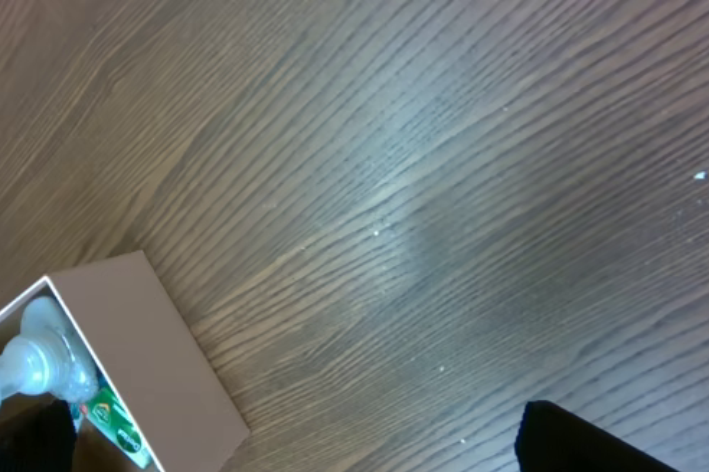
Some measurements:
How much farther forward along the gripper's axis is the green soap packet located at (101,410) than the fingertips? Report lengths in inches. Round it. approximately 10 inches
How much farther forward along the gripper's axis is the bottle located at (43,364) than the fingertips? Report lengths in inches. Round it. approximately 7 inches
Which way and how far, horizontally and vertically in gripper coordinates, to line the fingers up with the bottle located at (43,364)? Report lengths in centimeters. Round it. left 16 centimeters, down 12 centimeters
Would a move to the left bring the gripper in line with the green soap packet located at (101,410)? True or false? true
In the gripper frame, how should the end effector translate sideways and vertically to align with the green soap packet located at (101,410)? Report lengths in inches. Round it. left 7 inches, down 9 inches
